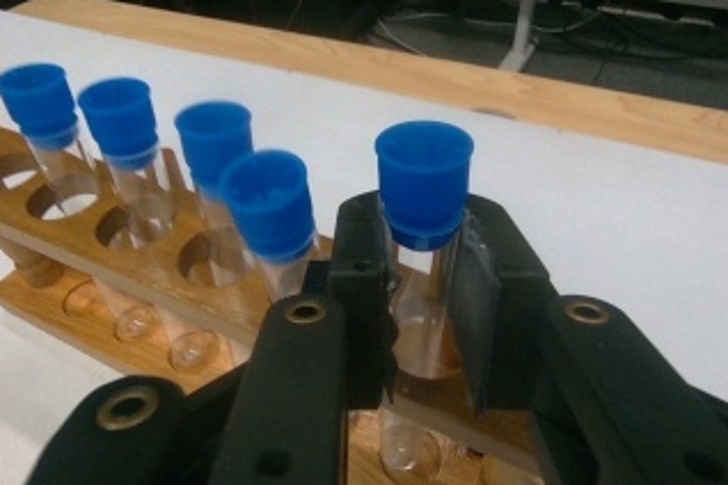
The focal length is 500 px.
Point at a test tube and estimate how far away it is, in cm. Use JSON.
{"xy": [417, 280], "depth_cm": 8.3}
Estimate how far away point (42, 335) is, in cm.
21.7
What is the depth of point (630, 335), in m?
0.064
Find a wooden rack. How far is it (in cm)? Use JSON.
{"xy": [56, 234], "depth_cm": 14.2}
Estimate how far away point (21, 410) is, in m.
0.192
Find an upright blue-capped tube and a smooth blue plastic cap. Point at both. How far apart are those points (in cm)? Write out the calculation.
Upright blue-capped tube: pixel (422, 234), depth ≈ 7.8 cm
Smooth blue plastic cap: pixel (424, 181), depth ≈ 7.2 cm
Offset across the image ≈ 0.8 cm
Depth offset = 7.8 − 7.2 = 0.6 cm
Total distance = √(offset across the image² + depth offset²) = √(0.8² + 0.6²) = 1.0 cm
